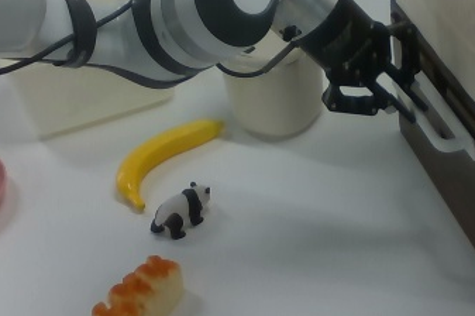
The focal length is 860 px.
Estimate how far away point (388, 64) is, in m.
0.910
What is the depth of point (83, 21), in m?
0.770
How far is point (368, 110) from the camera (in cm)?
93.2
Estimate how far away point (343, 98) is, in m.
0.921
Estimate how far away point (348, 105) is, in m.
0.923
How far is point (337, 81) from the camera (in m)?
0.910
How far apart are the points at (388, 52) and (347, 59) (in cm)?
6.0
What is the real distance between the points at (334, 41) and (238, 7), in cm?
15.5
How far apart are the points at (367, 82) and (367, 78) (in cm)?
0.5
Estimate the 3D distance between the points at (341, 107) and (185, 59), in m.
0.213
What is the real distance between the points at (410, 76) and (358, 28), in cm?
10.2
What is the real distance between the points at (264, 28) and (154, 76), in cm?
12.5
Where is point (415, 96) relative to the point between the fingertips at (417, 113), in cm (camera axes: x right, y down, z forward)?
-0.7, -1.9, -2.2
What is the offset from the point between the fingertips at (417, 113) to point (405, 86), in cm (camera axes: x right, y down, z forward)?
-1.9, -3.0, -3.2
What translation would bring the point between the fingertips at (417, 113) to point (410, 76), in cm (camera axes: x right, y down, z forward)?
-1.2, -4.1, -2.9
